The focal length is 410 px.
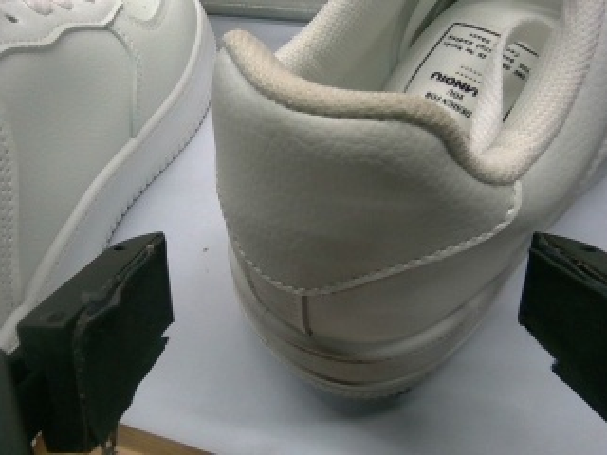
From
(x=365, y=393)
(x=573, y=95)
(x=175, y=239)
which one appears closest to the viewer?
(x=573, y=95)

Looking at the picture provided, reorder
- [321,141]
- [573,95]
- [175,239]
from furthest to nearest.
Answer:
[175,239]
[573,95]
[321,141]

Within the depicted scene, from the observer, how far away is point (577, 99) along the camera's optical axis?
93 mm

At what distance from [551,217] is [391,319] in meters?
0.04

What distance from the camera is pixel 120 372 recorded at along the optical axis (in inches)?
2.87

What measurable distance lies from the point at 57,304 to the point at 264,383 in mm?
93

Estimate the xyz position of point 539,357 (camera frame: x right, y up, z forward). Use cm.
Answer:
(8.3, -4.5, 14.2)

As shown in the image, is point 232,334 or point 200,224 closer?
point 232,334

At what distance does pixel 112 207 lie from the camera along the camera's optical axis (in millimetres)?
176

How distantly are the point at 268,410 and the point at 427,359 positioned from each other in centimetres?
5.9

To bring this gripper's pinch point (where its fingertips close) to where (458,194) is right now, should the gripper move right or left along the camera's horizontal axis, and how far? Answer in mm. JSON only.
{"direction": "right", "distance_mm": 18}

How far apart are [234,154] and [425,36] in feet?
0.36

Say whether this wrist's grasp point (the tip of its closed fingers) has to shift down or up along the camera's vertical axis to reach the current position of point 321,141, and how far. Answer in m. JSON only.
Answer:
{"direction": "up", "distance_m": 0.021}

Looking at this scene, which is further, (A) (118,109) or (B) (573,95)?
(A) (118,109)

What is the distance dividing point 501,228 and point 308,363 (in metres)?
0.06

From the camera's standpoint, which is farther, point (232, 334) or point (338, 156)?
point (232, 334)

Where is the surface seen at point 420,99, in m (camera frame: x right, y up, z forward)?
(0.019, 0.020, 0.065)

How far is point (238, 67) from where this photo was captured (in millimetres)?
76

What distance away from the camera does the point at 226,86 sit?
0.08 m

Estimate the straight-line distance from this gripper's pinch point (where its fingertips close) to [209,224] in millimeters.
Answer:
92

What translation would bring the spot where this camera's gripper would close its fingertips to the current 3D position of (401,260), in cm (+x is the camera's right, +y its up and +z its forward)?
(0.9, 0.0, -3.0)

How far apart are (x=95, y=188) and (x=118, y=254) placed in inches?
3.63

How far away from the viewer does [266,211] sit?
0.08 m

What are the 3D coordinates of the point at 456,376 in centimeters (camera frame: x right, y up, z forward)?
(5.3, -5.2, 14.2)

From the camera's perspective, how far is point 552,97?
0.09m

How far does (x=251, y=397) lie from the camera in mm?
143

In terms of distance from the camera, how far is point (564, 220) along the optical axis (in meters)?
0.17
